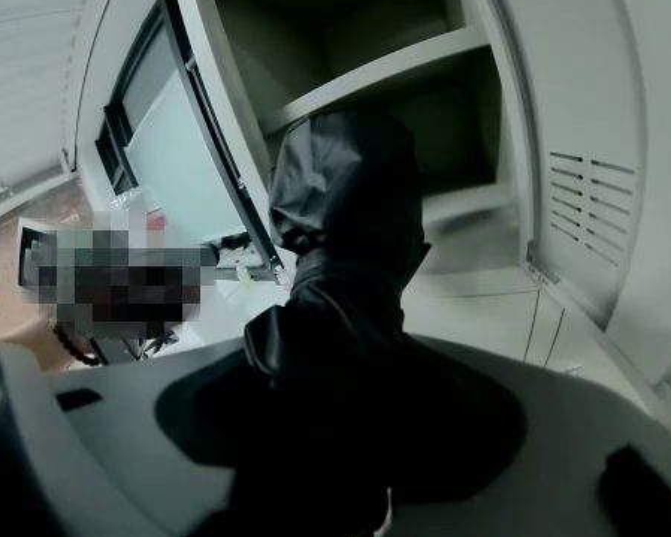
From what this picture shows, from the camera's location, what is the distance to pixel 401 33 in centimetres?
32.0

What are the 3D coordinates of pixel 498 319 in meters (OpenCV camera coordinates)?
(0.173, 0.061, 0.216)

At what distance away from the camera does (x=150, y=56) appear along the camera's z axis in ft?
3.279

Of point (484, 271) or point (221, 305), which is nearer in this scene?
point (484, 271)

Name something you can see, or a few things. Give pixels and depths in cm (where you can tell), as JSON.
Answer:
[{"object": "shelf", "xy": [378, 65], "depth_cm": 15.4}, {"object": "umbrella", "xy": [342, 205], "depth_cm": 9.6}, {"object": "door", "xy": [580, 109]}]

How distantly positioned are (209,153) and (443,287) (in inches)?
61.30

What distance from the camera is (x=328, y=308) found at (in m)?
0.095

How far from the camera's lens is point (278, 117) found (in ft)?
0.763

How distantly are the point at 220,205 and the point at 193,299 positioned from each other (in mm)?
1481

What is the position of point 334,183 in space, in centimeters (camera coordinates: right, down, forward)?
(-0.1, -3.7, 9.4)

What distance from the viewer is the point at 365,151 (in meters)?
0.089

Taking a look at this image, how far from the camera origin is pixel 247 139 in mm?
208

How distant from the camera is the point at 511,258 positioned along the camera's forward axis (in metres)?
0.187

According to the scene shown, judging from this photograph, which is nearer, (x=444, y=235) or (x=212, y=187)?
(x=444, y=235)

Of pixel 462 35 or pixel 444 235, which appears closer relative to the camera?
pixel 462 35

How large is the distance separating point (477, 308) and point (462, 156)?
40.6cm

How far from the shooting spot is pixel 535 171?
0.413 feet

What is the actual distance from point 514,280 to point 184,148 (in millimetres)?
1931
